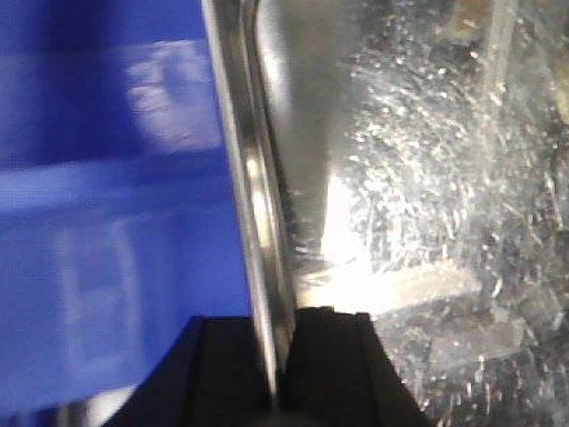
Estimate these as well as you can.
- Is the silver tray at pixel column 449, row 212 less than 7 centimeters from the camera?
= no
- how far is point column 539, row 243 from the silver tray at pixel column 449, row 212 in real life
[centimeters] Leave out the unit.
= 2.6
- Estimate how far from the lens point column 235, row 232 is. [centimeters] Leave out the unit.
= 25.1
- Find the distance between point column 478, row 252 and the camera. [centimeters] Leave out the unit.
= 15.5
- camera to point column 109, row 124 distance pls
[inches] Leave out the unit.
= 19.8
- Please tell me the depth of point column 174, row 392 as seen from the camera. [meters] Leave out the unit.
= 0.084
